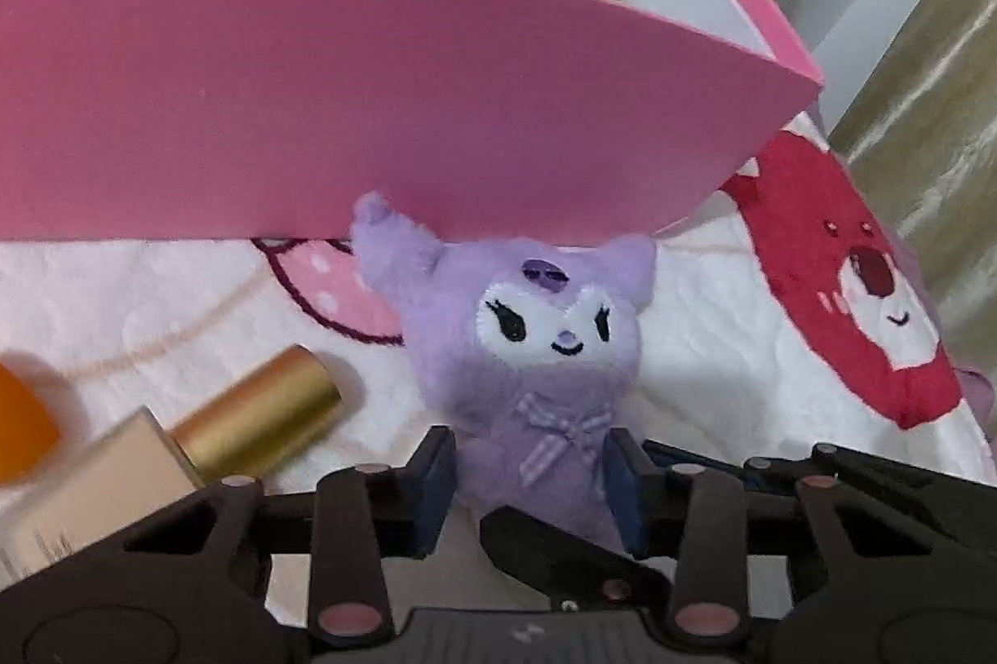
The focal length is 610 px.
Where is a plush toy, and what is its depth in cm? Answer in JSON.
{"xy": [531, 361], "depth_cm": 16.2}
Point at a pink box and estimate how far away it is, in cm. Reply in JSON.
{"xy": [323, 125], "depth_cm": 14.3}
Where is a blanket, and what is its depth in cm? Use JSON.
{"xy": [723, 369], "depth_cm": 23.8}
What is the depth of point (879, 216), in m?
0.617
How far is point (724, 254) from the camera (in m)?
0.273
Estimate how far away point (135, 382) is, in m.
0.147
